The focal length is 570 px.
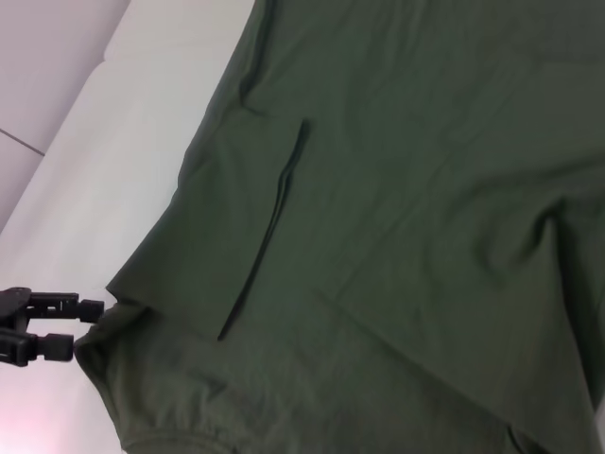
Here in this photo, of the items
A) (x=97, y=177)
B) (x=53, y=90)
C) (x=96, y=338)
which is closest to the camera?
(x=96, y=338)

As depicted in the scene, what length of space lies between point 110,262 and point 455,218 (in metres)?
0.372

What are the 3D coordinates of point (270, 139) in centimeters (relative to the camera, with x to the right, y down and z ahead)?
(-3.0, -7.3, 46.8)

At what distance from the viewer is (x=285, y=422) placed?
0.334 m

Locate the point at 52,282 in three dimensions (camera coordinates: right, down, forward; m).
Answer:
(-0.278, 0.059, 0.630)

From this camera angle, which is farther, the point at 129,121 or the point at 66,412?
the point at 129,121

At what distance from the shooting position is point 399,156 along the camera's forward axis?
0.372 metres

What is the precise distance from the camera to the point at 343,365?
1.073 ft

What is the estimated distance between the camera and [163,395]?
16.33 inches

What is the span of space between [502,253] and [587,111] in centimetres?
8.7

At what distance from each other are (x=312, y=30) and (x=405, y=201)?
0.228 meters

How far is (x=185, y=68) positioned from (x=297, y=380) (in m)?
0.429

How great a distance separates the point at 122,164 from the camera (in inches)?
25.45

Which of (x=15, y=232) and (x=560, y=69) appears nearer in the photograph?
(x=560, y=69)

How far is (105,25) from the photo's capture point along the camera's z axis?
0.872 metres

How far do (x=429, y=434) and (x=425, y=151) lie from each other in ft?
0.555

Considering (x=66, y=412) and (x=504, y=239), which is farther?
(x=66, y=412)

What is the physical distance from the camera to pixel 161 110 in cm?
64.3

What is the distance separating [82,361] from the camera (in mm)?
480

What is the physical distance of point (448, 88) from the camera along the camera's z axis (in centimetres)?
37.1

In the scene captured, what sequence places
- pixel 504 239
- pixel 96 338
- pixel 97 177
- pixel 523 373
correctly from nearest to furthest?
pixel 523 373 < pixel 504 239 < pixel 96 338 < pixel 97 177

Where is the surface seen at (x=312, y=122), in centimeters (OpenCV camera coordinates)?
(0.3, -8.3, 44.7)

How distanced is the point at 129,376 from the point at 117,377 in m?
0.016
